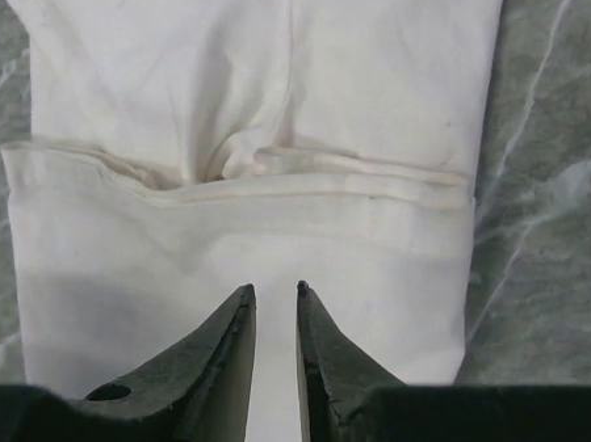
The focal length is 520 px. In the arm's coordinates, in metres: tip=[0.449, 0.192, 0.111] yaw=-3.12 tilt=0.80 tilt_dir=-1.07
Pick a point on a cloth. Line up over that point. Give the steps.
Cloth: pixel (260, 92)
Where the gripper would land: (373, 240)
Offset right in the image ≈ -0.056 m
Offset up in the image ≈ 0.067 m
Image right, in the arm's axes = (cos(yaw), sin(yaw)) = (cos(-3.12), sin(-3.12)) = (-1.000, -0.022)
Image up, in the arm's axes = (-sin(yaw), cos(yaw)) = (0.022, -1.000)
Move = offset right × image right + offset up × image up = -0.056 × (-1.000, -0.022) + 0.067 × (0.022, -1.000) = (0.057, -0.066) m
New position = tip + move = (0.449, 0.192) + (0.057, -0.066) = (0.506, 0.126) m
Distance to move = √(0.057² + (-0.066)²) = 0.087 m
Already lined up (within 0.02 m)? 0.087 ≥ 0.02, so no
